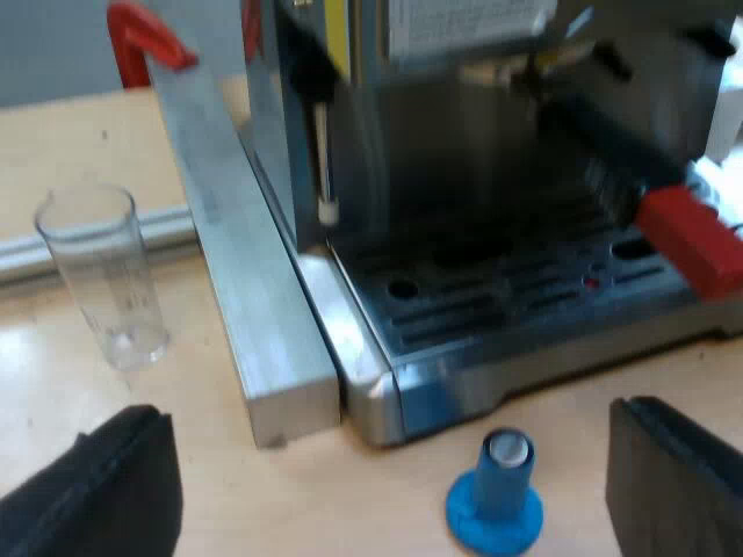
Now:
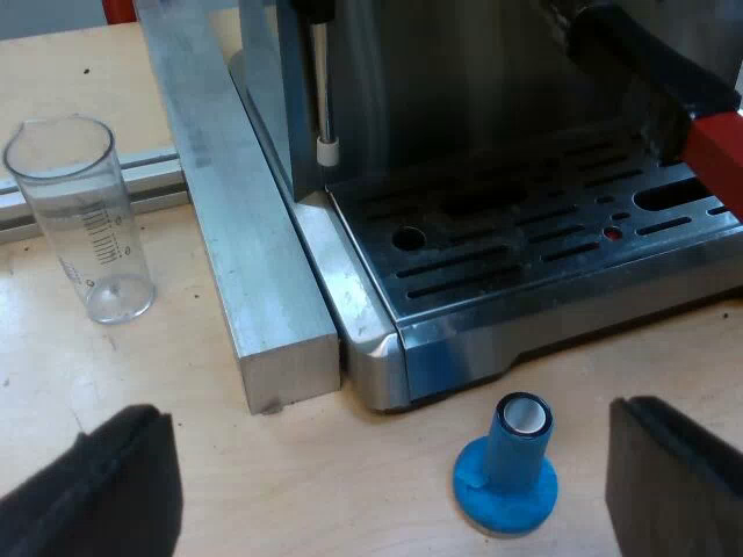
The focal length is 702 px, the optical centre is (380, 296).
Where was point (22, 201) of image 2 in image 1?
[49, 257]
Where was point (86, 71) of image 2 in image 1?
[104, 135]
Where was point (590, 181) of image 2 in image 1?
[569, 234]
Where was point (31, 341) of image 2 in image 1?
[54, 385]
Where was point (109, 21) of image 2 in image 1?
[125, 85]
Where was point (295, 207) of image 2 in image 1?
[298, 258]
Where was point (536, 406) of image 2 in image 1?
[520, 440]
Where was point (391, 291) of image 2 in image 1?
[387, 336]
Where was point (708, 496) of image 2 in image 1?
on the gripper
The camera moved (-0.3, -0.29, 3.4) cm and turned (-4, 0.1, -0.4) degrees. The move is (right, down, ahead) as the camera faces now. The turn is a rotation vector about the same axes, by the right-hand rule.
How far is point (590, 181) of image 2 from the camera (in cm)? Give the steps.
Same point in image 1: (569, 234)
Lens distortion: small
With the camera's turn undone = (569, 234) rotated by (4, -0.1, 0.4) degrees = (570, 186)
Parallax in x = 570 − 590 = -20 px
Pixels from centre = 570 − 380 = 190 px
Depth = (focal length × move right − pixels from centre × move ahead) / parallax = (702 × (-0.3) − 190 × 3.4) / (-20) = (-210.6 − 646) / (-20) = -856.6 / (-20) = 42.8 cm
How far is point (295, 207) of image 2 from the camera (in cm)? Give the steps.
Same point in image 1: (298, 258)
Lens distortion: small
With the camera's turn undone = (298, 258) rotated by (4, -0.1, 0.4) degrees = (297, 208)
Parallax in x = 297 − 295 = 2 px, too small to triangulate
Estimated depth ≈ 41.9 cm
